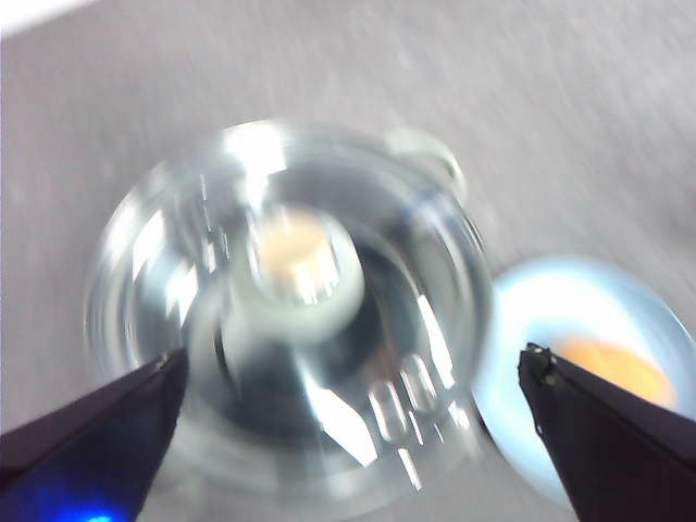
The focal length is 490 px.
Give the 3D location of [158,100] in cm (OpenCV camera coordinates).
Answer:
(-20.4, -16.6, 51.1)

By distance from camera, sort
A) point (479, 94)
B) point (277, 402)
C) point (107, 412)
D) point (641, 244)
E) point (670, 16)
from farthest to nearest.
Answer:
point (670, 16), point (479, 94), point (641, 244), point (277, 402), point (107, 412)

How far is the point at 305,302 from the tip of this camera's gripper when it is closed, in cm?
13.9

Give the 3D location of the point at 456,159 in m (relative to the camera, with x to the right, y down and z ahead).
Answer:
(0.102, -0.105, 0.506)

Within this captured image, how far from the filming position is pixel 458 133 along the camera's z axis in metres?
0.52

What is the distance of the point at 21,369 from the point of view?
1.328ft

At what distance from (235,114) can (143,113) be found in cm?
9.2

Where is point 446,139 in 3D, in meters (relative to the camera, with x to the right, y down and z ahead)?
(0.094, -0.127, 0.515)

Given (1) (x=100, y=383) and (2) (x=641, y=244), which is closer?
(1) (x=100, y=383)

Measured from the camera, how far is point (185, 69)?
53.1 centimetres

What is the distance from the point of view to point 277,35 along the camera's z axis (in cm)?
55.8

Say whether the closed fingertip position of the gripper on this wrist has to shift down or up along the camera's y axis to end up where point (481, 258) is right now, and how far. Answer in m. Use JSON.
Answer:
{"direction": "up", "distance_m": 0.029}

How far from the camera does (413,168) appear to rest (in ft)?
1.13

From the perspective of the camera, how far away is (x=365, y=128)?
51.4cm

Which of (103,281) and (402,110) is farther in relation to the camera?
(402,110)

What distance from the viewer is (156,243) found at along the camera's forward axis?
30.7 cm

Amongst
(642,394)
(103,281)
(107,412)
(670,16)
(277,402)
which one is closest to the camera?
(107,412)

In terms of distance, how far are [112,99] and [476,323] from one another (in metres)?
0.43

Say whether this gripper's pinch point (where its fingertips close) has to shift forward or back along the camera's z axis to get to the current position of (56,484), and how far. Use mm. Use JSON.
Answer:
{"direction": "back", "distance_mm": 51}

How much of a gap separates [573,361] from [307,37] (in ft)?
1.43

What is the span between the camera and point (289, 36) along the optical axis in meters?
0.56

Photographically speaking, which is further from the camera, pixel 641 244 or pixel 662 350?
pixel 641 244

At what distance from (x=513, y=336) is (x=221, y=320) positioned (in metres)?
0.25

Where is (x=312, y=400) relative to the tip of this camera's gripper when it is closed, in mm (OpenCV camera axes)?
(-28, 64, 190)

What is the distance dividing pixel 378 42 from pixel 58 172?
1.187 feet

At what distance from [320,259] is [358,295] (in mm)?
44

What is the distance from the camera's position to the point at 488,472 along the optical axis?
1.295 feet
